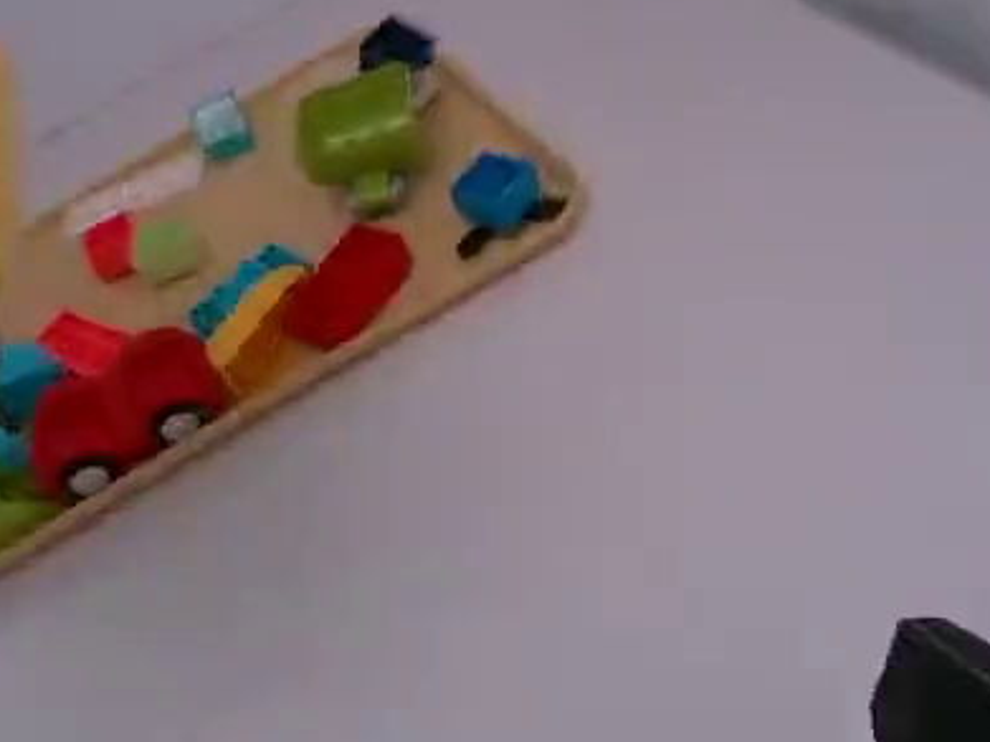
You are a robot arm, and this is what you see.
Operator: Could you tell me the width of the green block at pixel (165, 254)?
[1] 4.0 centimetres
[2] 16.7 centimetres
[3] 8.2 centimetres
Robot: 1
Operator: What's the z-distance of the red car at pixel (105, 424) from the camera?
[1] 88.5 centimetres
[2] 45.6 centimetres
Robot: 2
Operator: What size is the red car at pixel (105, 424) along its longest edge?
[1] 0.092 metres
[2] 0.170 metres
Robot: 1
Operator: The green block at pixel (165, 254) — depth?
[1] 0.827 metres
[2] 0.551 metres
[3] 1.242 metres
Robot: 2
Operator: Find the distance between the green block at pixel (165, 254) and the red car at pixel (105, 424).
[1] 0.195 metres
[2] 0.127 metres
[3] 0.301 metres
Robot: 2
